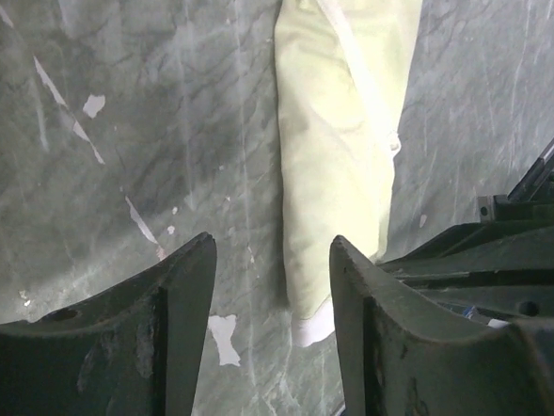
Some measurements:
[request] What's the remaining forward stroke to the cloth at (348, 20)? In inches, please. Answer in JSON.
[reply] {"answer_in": 4.3}
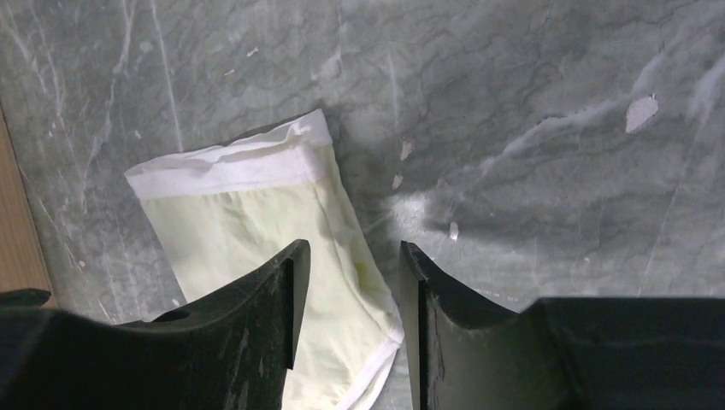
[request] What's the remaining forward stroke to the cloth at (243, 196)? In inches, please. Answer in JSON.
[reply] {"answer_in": 1.7}
